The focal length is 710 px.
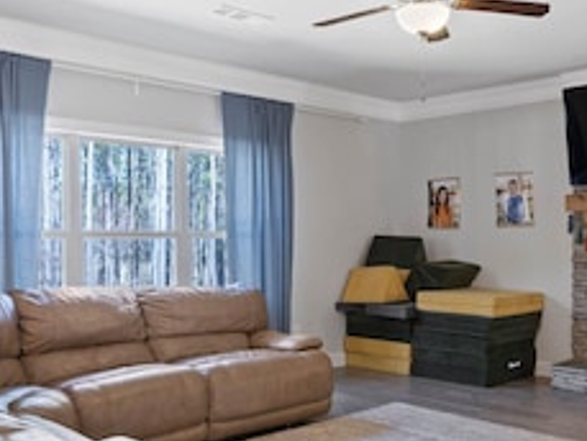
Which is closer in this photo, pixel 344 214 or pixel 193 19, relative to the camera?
pixel 193 19

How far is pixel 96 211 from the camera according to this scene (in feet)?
18.1

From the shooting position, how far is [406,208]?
7407 mm

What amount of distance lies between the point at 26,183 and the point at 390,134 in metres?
3.79

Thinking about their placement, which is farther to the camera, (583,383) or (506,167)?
(506,167)

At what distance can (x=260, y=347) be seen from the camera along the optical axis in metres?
5.07

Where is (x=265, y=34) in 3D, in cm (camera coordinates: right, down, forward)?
(-16, -127, 505)

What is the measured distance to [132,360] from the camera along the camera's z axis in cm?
457

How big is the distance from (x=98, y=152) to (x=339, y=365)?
2.92m

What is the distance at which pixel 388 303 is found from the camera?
6.53 meters

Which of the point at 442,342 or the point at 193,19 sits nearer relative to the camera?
the point at 193,19

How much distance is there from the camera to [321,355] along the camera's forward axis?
194 inches

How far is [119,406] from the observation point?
3919mm

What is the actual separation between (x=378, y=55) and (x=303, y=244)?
1.96 metres

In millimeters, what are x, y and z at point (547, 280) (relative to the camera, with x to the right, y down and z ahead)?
(2316, 549, 6175)

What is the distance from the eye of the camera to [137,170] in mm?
5750

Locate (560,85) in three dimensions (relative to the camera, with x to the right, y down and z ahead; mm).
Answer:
(2362, -1176, 6048)

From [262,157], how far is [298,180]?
20.4 inches

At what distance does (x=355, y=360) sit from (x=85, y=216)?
2.84 metres

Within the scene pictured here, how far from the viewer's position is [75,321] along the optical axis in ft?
14.7

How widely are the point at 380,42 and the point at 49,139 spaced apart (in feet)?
7.98
